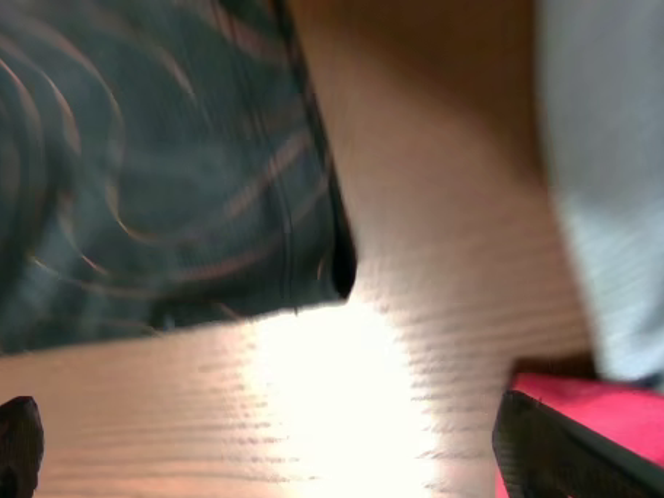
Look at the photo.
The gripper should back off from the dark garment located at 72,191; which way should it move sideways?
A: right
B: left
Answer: A: right
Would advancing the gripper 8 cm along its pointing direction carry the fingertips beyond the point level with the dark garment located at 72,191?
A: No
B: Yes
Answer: A: No
